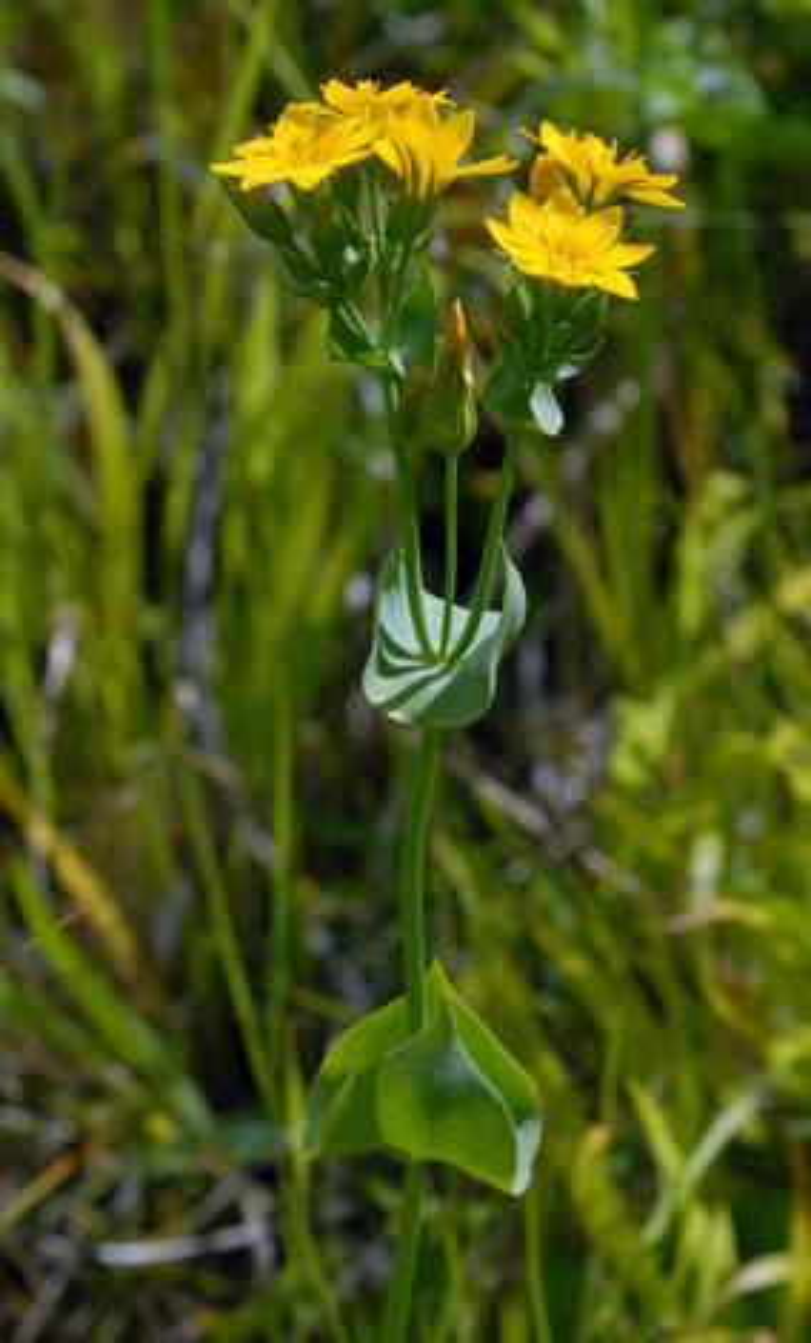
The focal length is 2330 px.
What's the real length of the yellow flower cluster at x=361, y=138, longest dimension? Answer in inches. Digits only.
1.0
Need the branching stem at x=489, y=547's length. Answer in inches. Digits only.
0.8
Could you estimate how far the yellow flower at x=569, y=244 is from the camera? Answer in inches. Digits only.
7.7
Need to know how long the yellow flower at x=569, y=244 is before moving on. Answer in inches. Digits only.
0.5
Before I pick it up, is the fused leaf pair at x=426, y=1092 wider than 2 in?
No.
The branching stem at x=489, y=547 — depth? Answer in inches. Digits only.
8.1
